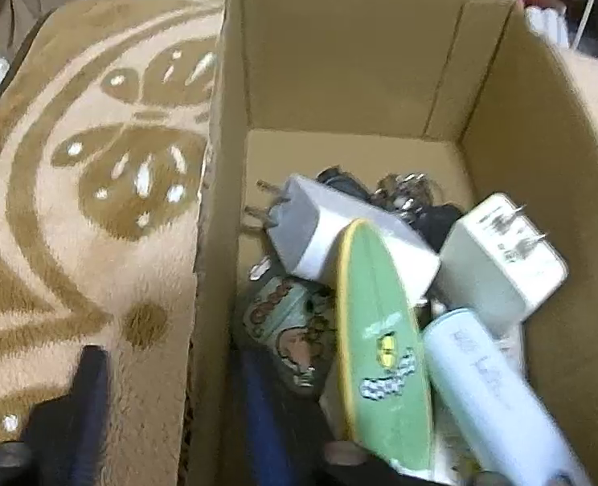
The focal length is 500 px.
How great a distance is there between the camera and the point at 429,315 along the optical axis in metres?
0.203

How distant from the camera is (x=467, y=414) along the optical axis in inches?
6.43

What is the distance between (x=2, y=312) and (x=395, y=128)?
0.245m

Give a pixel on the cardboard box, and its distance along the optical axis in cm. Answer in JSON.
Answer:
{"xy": [353, 70], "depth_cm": 24.5}

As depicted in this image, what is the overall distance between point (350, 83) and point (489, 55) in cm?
7.8

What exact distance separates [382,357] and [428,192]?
10.9 centimetres

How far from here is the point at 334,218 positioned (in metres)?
0.179

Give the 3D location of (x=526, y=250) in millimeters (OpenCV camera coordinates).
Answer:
(85, 3, 170)

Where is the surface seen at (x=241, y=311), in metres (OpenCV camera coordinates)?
(-0.023, 0.028, 0.202)

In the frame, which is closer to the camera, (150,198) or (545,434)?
(545,434)

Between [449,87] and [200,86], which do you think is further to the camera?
[200,86]

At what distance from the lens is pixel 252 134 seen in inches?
11.03

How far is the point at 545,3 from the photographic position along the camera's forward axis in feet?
3.132

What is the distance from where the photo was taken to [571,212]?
18.0 cm

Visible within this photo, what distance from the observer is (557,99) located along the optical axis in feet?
0.608

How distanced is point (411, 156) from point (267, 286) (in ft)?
0.415

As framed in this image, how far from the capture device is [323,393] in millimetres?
176

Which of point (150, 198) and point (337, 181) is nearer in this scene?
point (337, 181)
